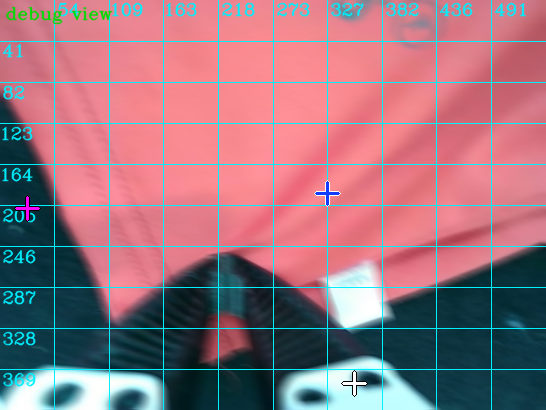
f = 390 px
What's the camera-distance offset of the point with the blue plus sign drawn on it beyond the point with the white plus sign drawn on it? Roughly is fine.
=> approx. 6 centimetres
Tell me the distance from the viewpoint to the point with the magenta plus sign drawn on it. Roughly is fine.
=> approx. 12 centimetres
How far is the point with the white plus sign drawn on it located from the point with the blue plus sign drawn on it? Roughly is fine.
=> approx. 7 centimetres
